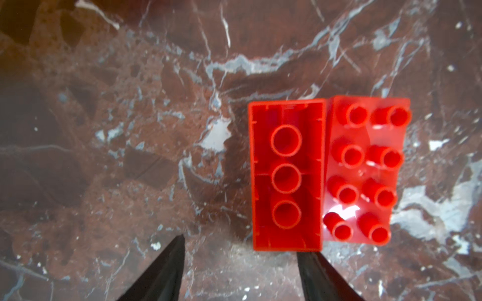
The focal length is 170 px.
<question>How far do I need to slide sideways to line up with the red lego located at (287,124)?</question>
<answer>right by 2.0 centimeters</answer>
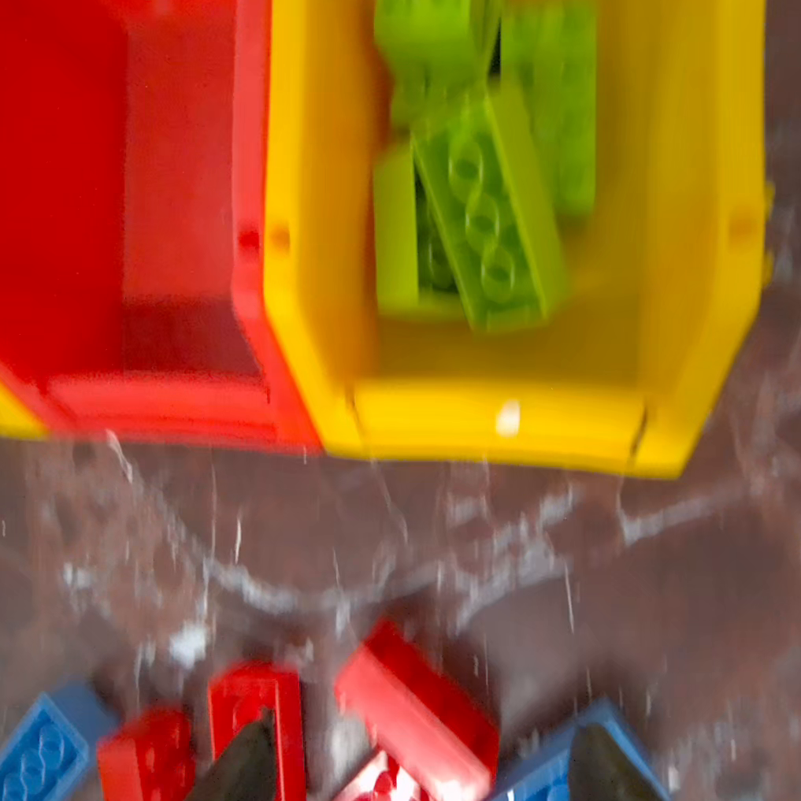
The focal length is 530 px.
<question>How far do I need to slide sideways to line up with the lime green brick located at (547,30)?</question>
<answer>right by 4.2 centimeters</answer>
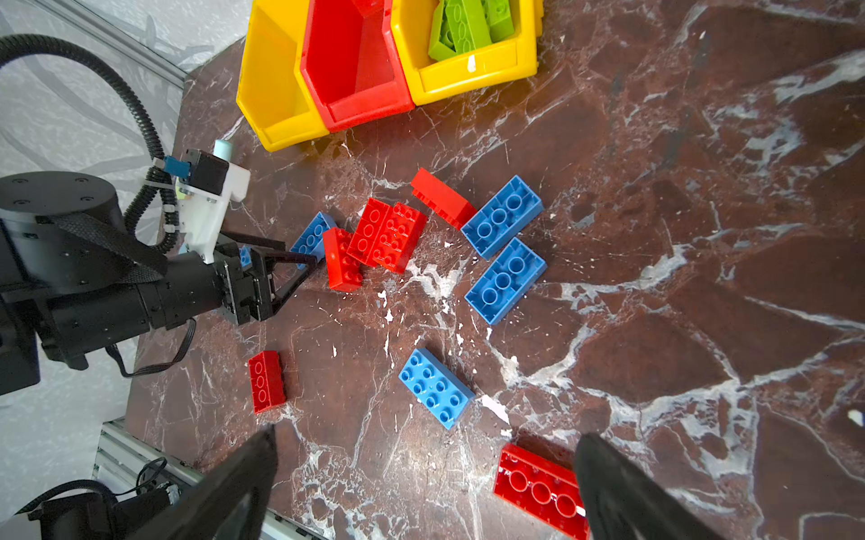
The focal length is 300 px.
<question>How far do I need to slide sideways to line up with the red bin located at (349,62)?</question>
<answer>left by 9.5 centimeters</answer>
